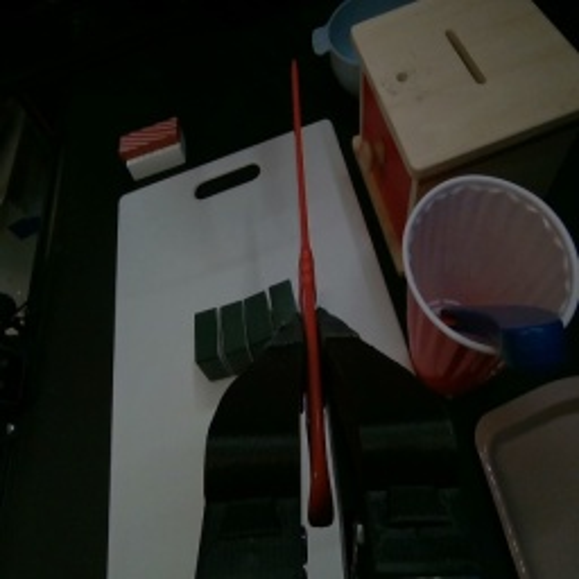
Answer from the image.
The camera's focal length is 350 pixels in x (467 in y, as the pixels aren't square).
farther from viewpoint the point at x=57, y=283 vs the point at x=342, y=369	The point at x=57, y=283
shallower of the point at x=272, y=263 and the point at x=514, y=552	The point at x=514, y=552
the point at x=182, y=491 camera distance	11.3 inches
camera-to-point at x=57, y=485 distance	11.9 inches
